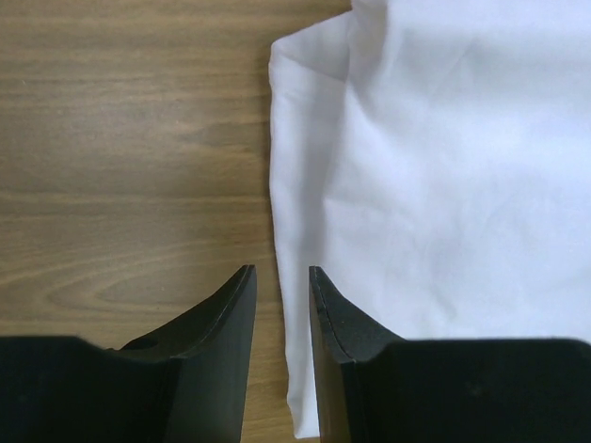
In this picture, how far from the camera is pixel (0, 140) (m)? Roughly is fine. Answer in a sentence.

Pixel (0, 140) has a depth from the camera of 0.16 m.

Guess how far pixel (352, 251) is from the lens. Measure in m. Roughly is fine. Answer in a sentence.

Measured from the camera, pixel (352, 251) is 0.16 m away.

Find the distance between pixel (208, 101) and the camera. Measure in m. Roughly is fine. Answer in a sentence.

The camera is separated from pixel (208, 101) by 0.16 m.

